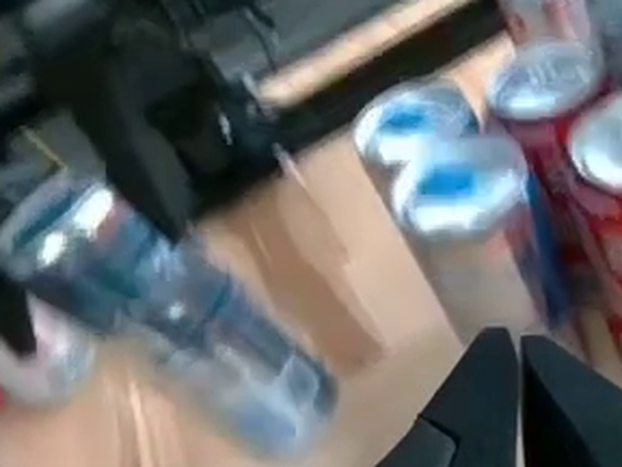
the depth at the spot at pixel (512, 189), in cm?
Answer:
23.4
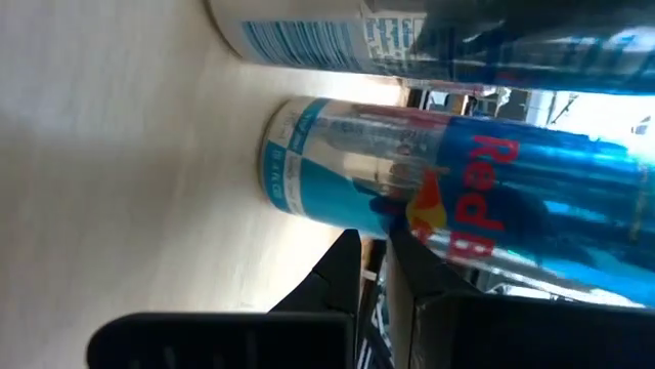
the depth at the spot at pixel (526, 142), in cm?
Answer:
10.4
